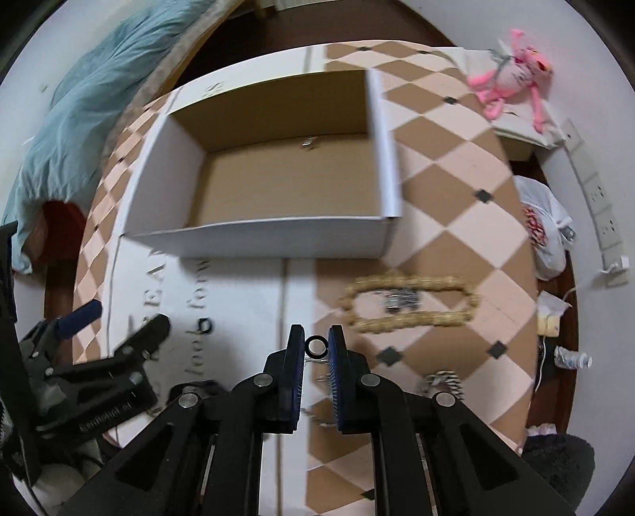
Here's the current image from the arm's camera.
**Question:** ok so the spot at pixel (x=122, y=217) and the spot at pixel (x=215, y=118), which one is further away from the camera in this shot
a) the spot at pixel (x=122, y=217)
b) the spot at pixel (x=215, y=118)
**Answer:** a)

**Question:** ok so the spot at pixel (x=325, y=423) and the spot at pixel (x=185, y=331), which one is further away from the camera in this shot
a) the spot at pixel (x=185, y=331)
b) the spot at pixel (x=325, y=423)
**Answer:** a)

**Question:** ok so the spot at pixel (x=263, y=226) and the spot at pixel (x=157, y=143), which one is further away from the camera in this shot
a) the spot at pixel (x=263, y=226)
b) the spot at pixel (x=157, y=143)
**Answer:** b)

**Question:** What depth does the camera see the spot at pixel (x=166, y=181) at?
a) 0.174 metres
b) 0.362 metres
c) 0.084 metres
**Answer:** a)

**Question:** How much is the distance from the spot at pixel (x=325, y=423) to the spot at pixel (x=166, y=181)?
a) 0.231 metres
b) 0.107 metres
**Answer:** a)

